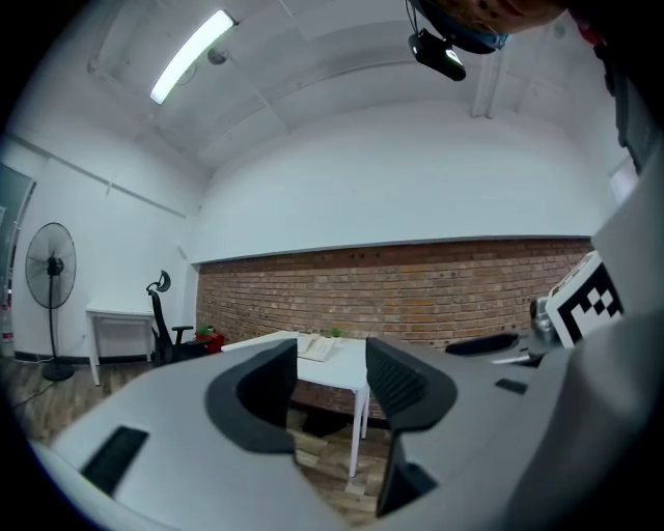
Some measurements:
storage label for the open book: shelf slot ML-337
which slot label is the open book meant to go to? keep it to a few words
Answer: slot ML-337
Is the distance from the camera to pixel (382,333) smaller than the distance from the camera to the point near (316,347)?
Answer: nope
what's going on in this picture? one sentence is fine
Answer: a fisheye view past a gripper's two fingers shows a room with a white table holding an open book, a brick lower wall, a black office chair and a standing fan.
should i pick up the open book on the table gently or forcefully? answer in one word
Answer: gently
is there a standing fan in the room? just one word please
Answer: yes
